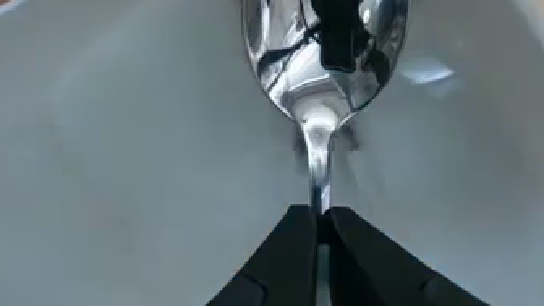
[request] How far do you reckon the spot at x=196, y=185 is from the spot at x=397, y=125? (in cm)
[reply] A straight line from the spot at x=196, y=185 to the spot at x=397, y=125 would be 6.8 centimetres long.
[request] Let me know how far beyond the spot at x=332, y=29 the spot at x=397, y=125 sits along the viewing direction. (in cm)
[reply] Seen from the camera, the spot at x=397, y=125 lies further off than the spot at x=332, y=29 by about 5.7 centimetres.
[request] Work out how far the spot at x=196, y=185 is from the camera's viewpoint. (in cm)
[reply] The z-distance from the camera to the spot at x=196, y=185 is 17.6 centimetres.
